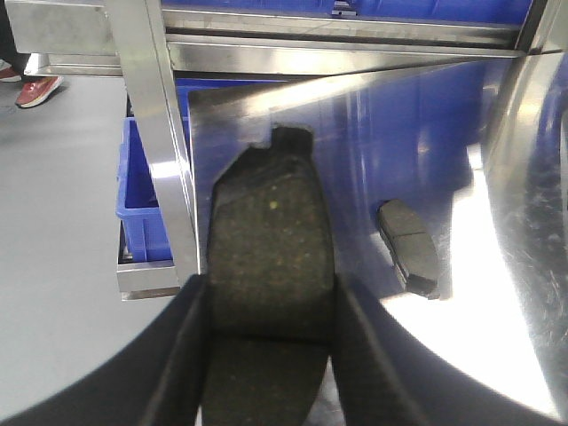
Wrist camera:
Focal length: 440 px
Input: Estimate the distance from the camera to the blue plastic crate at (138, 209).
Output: I'd say 85.6 centimeters.
